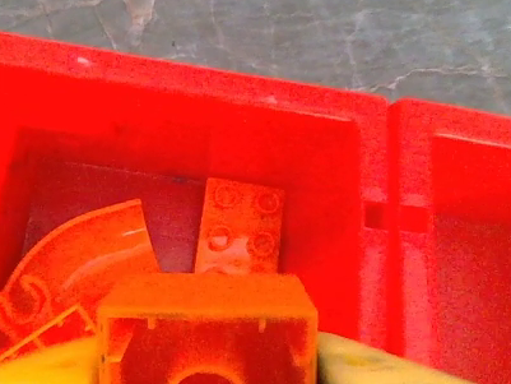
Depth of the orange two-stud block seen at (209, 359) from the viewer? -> 2.9 inches
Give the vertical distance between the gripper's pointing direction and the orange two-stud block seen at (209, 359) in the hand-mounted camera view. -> Up: 0.6 inches
